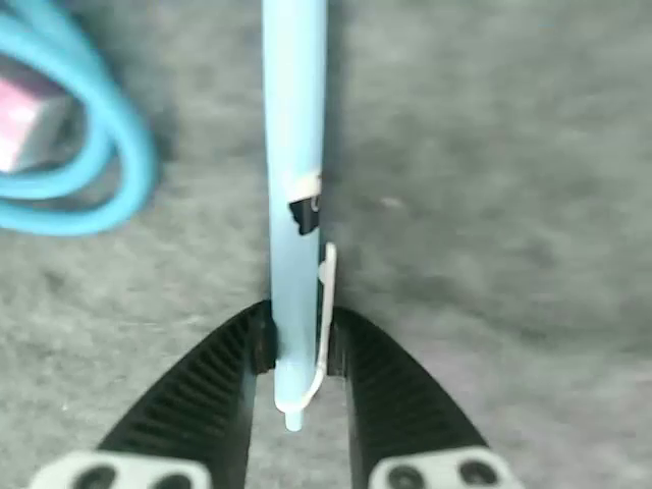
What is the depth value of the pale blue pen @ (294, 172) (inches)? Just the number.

4.0

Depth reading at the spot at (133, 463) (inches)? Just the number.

2.9

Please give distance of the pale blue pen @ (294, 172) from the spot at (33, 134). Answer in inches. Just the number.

2.1

